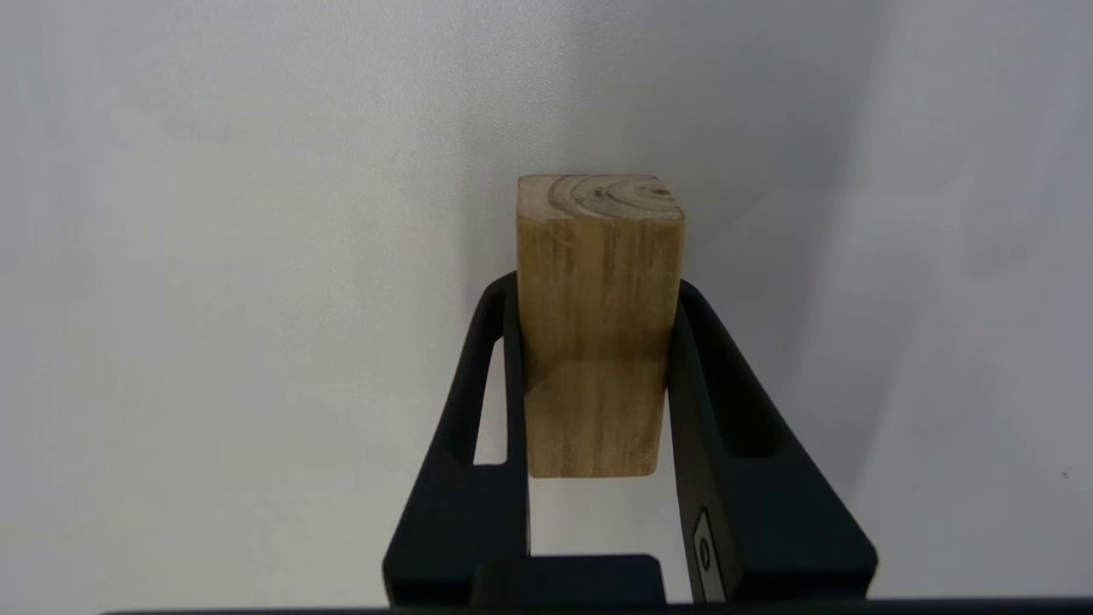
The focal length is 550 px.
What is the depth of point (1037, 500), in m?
0.152
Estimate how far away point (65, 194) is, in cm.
13.5
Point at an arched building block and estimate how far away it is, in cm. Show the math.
Location: (598, 325)
Edges: (521, 326), (672, 326)
Size in pixels = 672 - 521 = 151 px
Physical size: about 2.8 cm
Depth = focal length * physical size / size in pixels = 550 * 2.8 / 151 = 10.2 cm
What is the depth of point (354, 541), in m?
0.180
